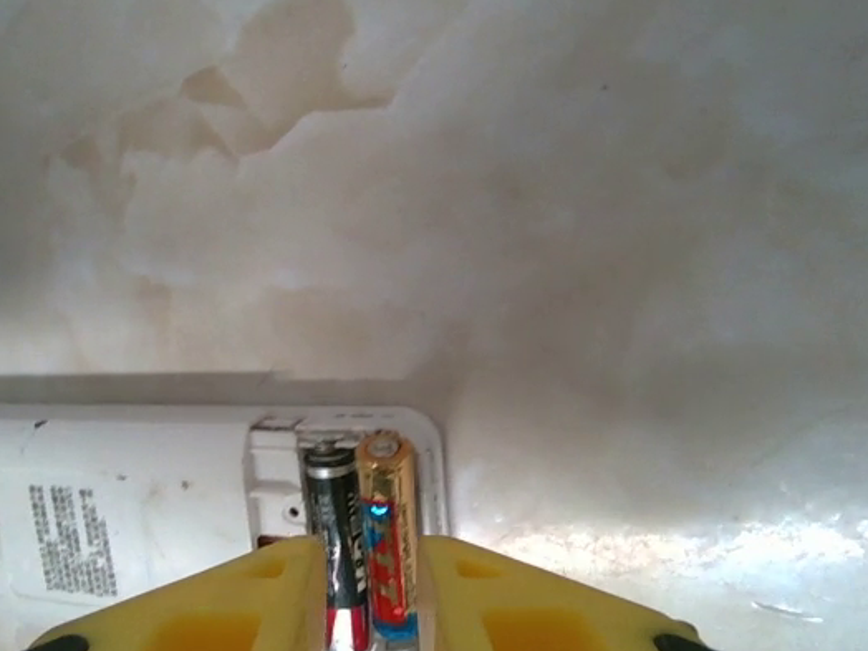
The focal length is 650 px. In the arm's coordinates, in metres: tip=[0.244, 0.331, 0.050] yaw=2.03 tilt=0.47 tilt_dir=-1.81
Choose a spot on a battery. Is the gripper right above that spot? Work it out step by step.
Battery: pixel (328, 464)
Going straight down, the gripper lands at: (439, 475)
Gap right in the image ≈ -0.019 m
Gap up in the image ≈ 0.002 m
Image right, in the arm's axes = (cos(yaw), sin(yaw)) = (cos(2.03), sin(2.03)) = (-0.443, 0.896)
Image up, in the arm's axes = (-sin(yaw), cos(yaw)) = (-0.896, -0.443)
Move = gap right * image right + gap up * image up = -0.019 * (-0.443, 0.896) + 0.002 * (-0.896, -0.443) = (0.007, -0.018) m
Goal = tip + move = (0.244, 0.331) + (0.007, -0.018) = (0.251, 0.313) m
Length of the move = sqrt(0.007^2 + (-0.018)^2) = 0.019 m
Lined up (within 0.02 m)? 0.019 < 0.02, so yes
